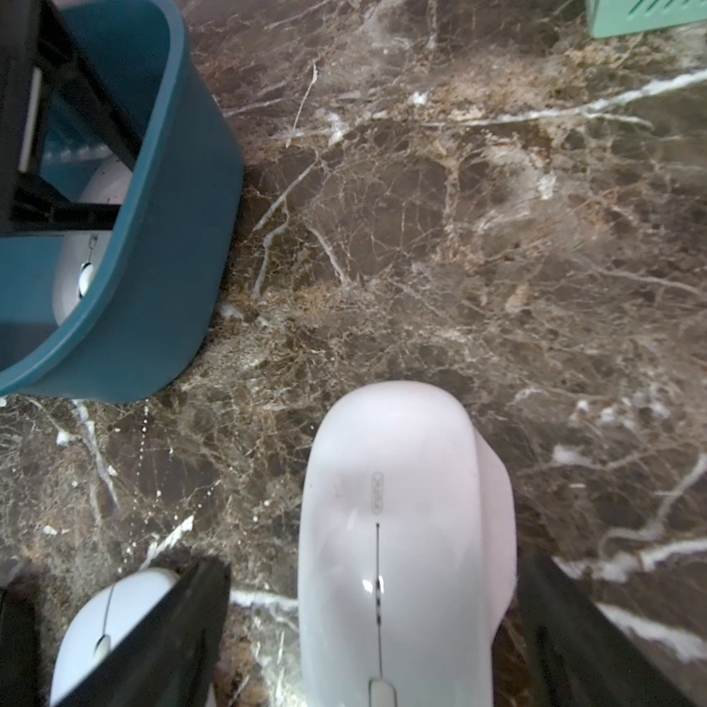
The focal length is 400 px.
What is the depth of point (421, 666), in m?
0.10
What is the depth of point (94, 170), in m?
0.24
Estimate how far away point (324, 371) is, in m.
0.17
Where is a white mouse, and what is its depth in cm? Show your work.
Pixel: (408, 521)
Opposite edges: (299, 544), (515, 544)
Apparent size = 515 − 299 = 216 px
Physical size ≈ 6.6 cm
Depth = focal length × physical size / apparent size = 400 × 6.6 / 216 = 12.2 cm
